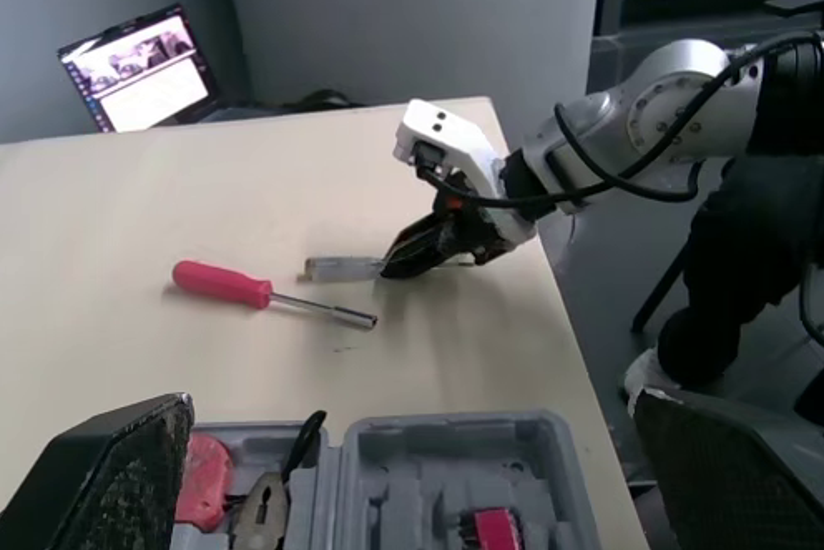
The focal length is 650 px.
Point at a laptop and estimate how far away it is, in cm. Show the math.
Pixel: (147, 67)
Endpoints: (86, 107), (205, 59)
Size in the image = √((205 − 86)² + (107 − 59)²) = 128 px
Physical size ≈ 21.5 cm
Distance = focal length × physical size / size in the image = 650 × 21.5 / 128 = 109.2 cm
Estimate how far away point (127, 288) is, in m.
0.526
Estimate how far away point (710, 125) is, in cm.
34.4
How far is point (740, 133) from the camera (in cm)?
34.2
